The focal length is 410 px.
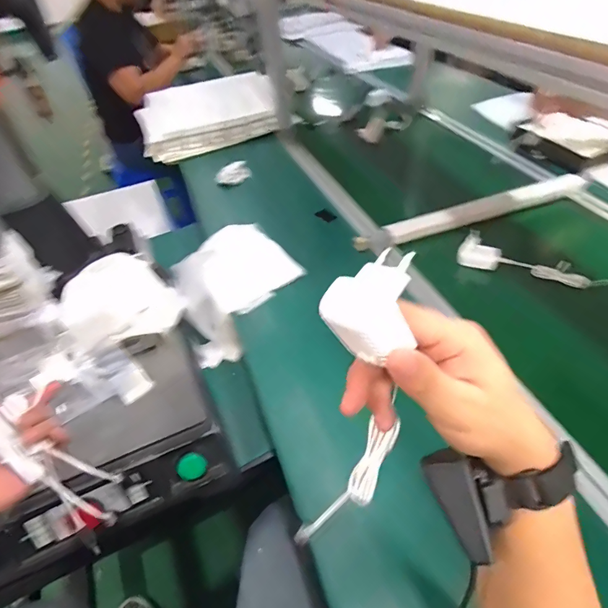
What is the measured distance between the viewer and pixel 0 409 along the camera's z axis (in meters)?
0.464

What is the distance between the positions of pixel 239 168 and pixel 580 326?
83.2cm

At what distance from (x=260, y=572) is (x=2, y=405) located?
1.333 feet

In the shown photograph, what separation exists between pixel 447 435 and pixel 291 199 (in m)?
0.886

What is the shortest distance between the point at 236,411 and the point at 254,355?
0.126 meters

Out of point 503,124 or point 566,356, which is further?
point 503,124

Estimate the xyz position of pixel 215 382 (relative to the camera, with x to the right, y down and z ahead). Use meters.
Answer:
(-0.153, 0.136, 0.711)

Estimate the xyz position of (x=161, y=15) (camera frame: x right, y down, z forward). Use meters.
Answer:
(-0.734, -1.490, 2.119)

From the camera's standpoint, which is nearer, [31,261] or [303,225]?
[31,261]

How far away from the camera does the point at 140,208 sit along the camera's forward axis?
1409 millimetres

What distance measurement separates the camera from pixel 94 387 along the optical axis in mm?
605

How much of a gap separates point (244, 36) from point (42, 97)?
5.768ft

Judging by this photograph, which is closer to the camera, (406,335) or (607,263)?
(406,335)

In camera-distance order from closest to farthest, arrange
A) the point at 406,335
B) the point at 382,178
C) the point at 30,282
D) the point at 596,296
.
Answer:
the point at 406,335 → the point at 30,282 → the point at 596,296 → the point at 382,178

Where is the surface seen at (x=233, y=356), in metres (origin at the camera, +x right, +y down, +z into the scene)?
(-0.130, 0.097, 0.759)

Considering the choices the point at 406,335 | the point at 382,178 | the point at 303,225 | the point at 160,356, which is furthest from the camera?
the point at 382,178

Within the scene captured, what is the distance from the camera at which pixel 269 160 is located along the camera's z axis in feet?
3.458

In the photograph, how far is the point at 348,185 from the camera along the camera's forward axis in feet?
4.459

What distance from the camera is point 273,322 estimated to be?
75.0 centimetres

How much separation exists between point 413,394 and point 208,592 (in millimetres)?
1110

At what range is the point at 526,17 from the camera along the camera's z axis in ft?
2.405

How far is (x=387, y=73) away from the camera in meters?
1.439

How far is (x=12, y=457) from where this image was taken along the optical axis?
0.448 m
